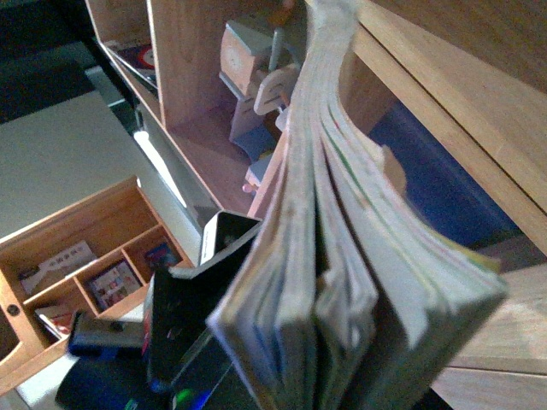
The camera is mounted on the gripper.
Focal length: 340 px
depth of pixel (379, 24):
23.7 cm.
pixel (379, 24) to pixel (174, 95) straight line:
54.0 cm.
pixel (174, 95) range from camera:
69.0 cm.
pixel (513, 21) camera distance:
26.8 cm.
